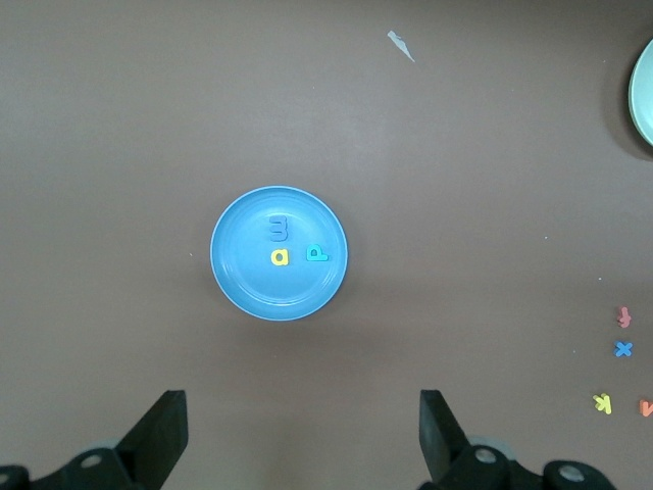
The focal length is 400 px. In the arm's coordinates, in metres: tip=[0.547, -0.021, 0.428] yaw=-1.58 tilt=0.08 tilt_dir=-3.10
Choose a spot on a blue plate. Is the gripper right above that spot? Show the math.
Blue plate: at (278, 242)
Going straight down, the gripper lands at: (321, 242)
Gap right in the picture ≈ -0.065 m
Gap up in the picture ≈ 0.002 m
Picture right, in the arm's axes = (cos(yaw), sin(yaw)) = (cos(-1.58), sin(-1.58)) = (-0.009, -1.000)
Picture up, in the arm's axes = (-sin(yaw), cos(yaw)) = (1.000, -0.009)
Move = gap right × picture right + gap up × picture up = -0.065 × (-0.009, -1.000) + 0.002 × (1.000, -0.009) = (0.003, 0.065) m
Target = tip + move = (0.547, -0.021) + (0.003, 0.065) = (0.550, 0.044) m
Distance to move = √(0.003² + 0.065²) = 0.065 m
Lined up (within 0.02 m)? 0.065 ≥ 0.02, so no
